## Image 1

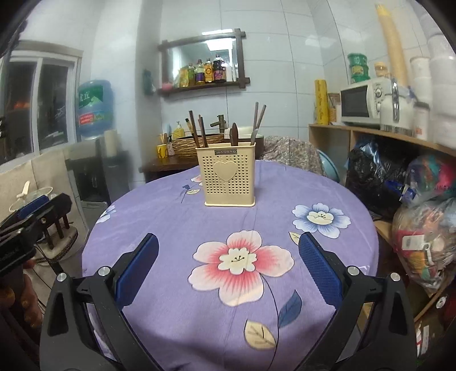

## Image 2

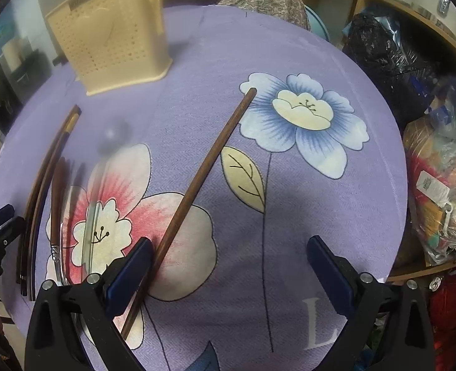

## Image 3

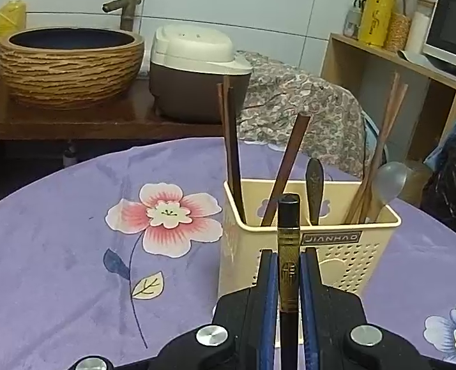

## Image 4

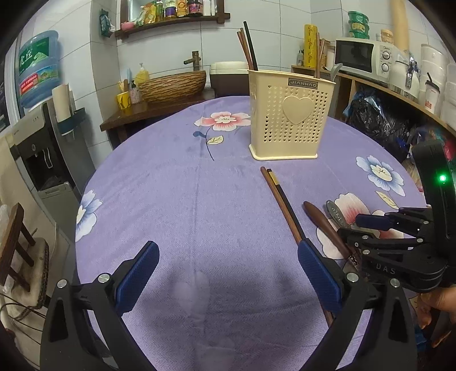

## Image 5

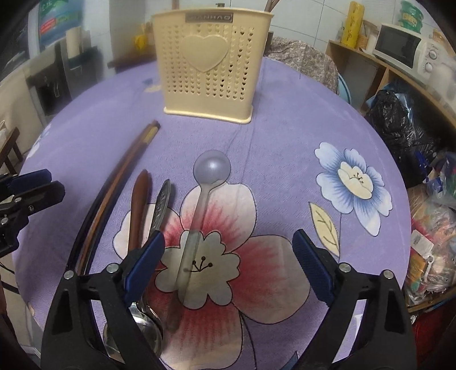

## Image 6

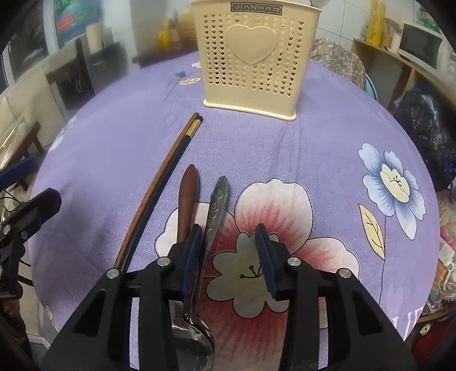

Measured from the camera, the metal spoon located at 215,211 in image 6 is 13.0 cm away.
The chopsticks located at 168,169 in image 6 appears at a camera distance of 16.2 cm.
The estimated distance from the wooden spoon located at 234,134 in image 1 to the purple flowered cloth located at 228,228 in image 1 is 21.5 cm.
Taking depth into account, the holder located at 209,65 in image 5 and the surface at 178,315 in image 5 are 24.6 cm apart.
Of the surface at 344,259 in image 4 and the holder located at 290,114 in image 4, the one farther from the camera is the holder located at 290,114 in image 4.
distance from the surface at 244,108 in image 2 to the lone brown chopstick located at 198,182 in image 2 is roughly 8.6 cm
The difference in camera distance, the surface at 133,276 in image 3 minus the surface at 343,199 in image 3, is 5.9 cm.
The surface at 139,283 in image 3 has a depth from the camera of 41.8 cm.
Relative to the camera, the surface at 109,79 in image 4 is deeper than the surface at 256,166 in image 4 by 40.9 cm.
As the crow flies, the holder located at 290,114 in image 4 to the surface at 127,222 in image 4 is 28.7 cm.
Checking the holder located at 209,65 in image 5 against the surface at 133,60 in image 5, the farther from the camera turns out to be the surface at 133,60 in image 5.
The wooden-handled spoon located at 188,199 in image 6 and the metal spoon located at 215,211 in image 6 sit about 2.3 cm from each other.
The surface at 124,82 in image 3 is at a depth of 88.9 cm.
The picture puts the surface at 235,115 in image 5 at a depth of 22.7 cm.
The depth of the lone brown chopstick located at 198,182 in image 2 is 13.7 cm.
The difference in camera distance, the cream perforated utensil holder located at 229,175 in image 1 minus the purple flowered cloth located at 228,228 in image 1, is 6.3 cm.
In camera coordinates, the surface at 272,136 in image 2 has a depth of 15.5 cm.
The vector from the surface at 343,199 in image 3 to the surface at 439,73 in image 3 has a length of 77.6 cm.
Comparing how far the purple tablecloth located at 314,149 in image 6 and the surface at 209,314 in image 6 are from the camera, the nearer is the surface at 209,314 in image 6.
